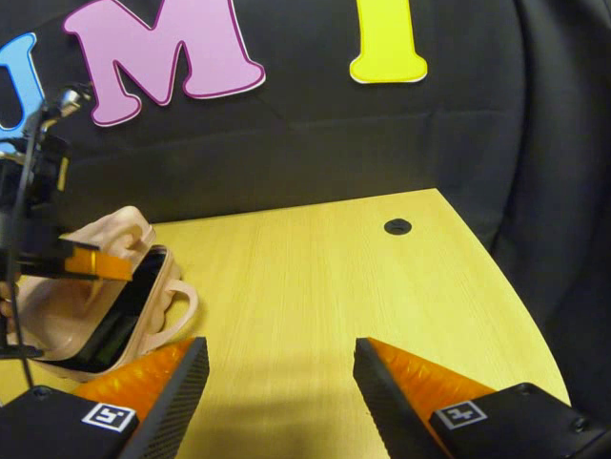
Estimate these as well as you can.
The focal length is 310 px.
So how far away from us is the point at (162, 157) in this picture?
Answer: 56.5 centimetres.
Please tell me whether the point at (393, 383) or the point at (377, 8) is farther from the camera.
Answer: The point at (377, 8).
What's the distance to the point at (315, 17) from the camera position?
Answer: 41.2 centimetres.
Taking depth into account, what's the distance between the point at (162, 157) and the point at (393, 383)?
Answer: 61.3 centimetres.
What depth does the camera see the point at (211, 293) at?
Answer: 50.2 centimetres.
